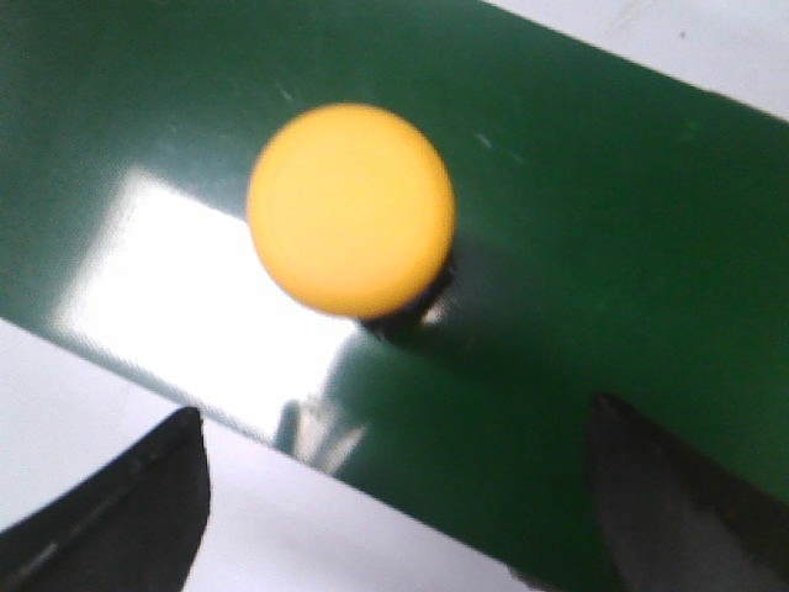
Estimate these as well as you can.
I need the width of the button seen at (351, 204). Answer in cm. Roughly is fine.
about 3 centimetres
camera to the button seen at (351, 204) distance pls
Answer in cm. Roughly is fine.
about 10 centimetres
